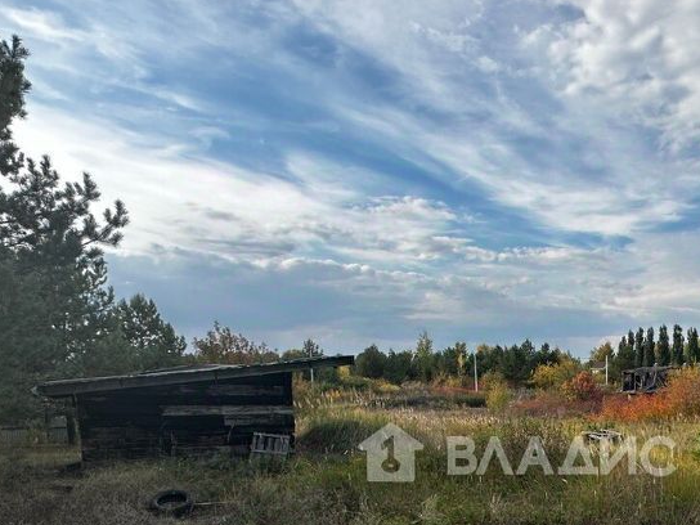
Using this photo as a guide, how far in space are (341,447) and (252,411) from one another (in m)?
1.66

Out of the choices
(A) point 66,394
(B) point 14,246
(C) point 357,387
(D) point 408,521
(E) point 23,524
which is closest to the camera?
(D) point 408,521

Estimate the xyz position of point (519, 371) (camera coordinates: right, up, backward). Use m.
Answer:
(10.83, -6.88, -33.86)

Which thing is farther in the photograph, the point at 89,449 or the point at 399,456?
the point at 89,449

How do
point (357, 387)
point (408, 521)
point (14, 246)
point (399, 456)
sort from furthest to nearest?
point (357, 387), point (14, 246), point (399, 456), point (408, 521)

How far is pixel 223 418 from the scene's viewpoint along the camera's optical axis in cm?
1040

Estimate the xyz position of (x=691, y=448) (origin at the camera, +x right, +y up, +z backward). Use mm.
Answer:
(5314, -2918, -7569)

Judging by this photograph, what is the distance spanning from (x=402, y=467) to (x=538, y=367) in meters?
26.5

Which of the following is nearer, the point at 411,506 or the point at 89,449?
the point at 411,506

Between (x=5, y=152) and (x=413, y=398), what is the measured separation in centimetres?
1558

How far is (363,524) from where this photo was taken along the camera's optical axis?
17.0 feet

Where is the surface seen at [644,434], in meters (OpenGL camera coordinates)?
(5.52, -3.25, -9.39)

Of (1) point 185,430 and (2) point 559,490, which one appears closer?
(2) point 559,490

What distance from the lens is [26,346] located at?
33.4 feet

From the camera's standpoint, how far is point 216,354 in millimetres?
29302

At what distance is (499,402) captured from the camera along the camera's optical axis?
1847cm

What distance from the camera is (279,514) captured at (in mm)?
6435

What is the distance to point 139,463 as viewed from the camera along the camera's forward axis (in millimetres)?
9987

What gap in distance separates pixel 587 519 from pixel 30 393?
32.8 ft

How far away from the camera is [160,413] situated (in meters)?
10.5

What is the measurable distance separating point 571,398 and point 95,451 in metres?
17.0

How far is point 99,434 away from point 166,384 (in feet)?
4.10

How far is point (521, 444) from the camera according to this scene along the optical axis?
718 cm
